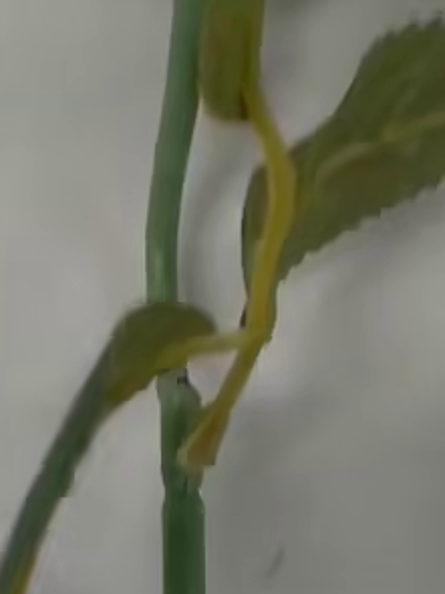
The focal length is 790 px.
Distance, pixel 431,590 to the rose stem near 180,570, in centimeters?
approximately 4.0 cm
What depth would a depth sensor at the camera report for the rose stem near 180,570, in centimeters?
approximately 12.7 cm
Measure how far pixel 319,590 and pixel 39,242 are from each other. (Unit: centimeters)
approximately 7.0 cm
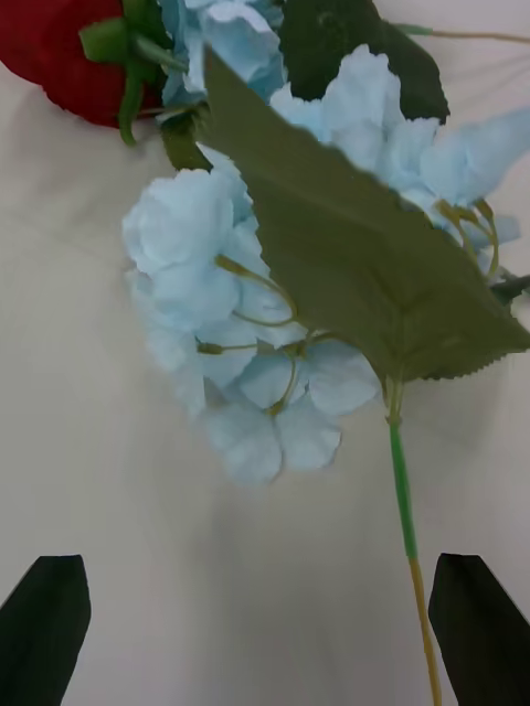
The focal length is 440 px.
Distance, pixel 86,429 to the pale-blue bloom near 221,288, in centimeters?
approximately 8.8 cm
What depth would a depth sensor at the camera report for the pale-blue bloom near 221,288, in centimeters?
approximately 14.1 cm
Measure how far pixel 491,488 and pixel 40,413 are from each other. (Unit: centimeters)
approximately 20.3 cm
